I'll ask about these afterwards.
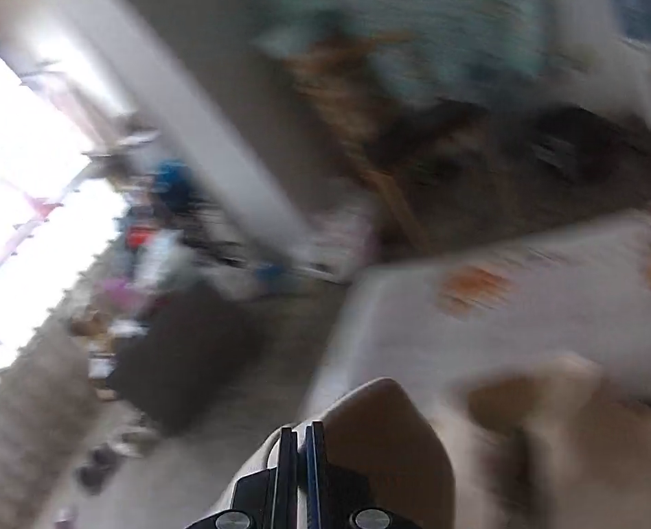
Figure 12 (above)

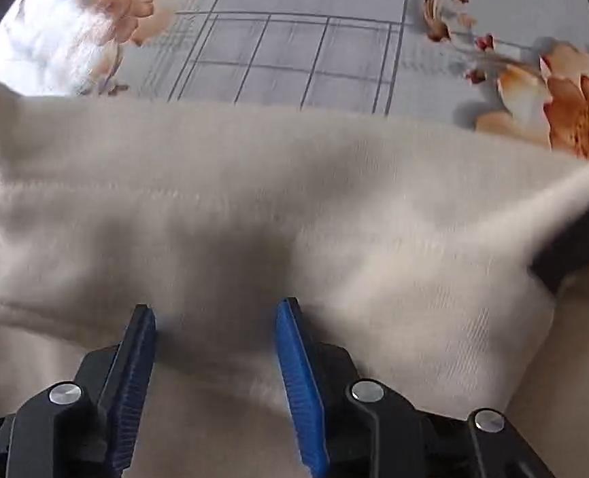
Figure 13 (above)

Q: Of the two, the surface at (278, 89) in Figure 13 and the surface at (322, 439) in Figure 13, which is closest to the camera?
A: the surface at (322, 439) in Figure 13
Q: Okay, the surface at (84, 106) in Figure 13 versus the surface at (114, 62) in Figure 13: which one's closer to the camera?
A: the surface at (84, 106) in Figure 13
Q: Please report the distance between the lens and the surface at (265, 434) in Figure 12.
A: approximately 1.22 m
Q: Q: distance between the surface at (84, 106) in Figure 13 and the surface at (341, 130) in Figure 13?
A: approximately 0.12 m
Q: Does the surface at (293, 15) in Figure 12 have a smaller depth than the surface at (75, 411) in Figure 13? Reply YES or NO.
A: NO
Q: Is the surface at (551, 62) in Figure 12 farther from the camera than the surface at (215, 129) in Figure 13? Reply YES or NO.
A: YES
